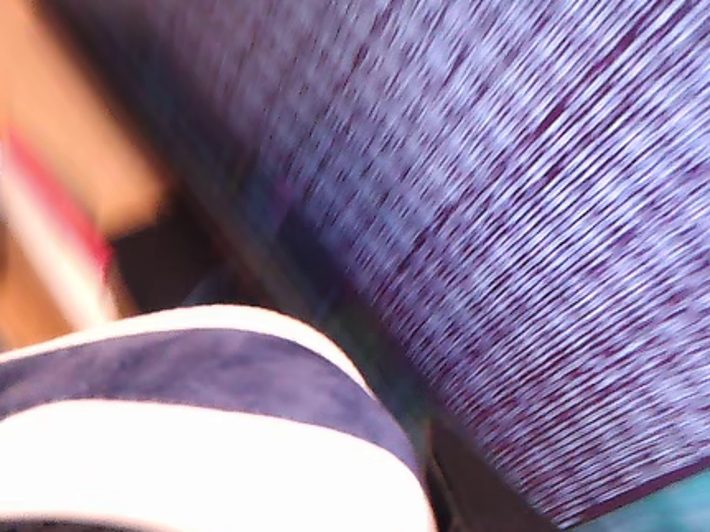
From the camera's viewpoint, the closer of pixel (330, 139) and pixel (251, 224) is pixel (330, 139).
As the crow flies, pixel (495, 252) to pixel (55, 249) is 20 centimeters.
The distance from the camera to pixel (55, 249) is 34 centimeters.
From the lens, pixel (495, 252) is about 25 centimeters away.
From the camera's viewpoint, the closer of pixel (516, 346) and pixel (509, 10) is pixel (509, 10).
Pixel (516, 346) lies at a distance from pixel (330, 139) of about 10 centimeters.
